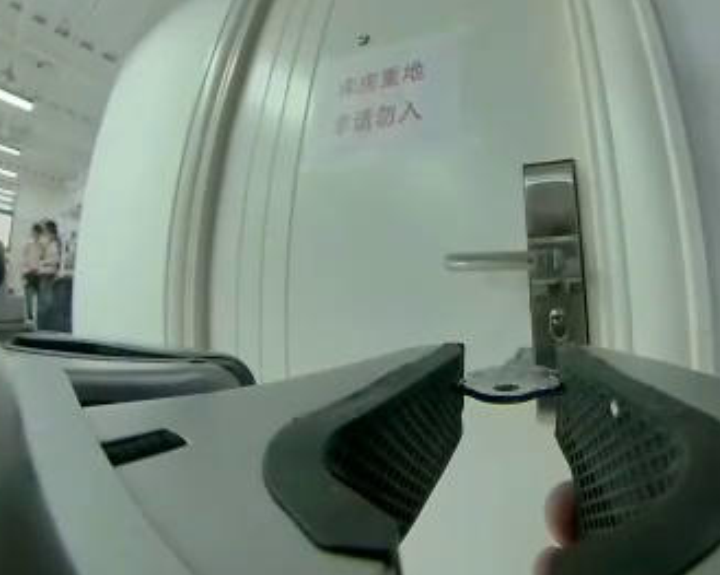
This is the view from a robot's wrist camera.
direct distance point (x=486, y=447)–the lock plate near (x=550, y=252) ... 27 centimeters.
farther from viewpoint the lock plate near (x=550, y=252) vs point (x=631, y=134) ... The lock plate near (x=550, y=252).
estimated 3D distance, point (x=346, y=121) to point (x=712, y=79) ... 58 centimeters.
